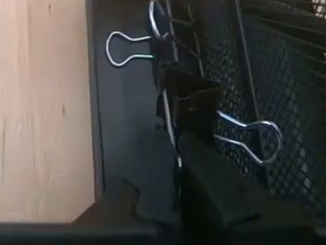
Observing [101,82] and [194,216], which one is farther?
[101,82]

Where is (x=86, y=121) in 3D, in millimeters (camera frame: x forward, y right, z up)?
(148, -31, 1)

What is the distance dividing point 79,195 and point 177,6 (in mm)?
93

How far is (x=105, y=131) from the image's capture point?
0.486 feet

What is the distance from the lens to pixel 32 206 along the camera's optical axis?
0.448 ft

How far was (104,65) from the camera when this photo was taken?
0.508ft

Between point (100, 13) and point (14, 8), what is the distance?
0.037 m

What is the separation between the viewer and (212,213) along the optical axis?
7.3cm

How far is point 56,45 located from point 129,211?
109 millimetres

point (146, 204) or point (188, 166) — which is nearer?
point (146, 204)

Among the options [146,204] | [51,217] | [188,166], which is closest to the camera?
[146,204]

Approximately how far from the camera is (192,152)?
92 mm

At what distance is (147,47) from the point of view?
0.529 ft

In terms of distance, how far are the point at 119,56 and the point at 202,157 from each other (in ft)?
0.271

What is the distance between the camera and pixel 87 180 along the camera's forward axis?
0.143m

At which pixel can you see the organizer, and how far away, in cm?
[114, 65], 15.5 cm

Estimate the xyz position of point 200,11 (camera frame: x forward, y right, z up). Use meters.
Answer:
(0.165, 0.017, 0.050)

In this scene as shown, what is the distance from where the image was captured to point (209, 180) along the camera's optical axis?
7.8cm
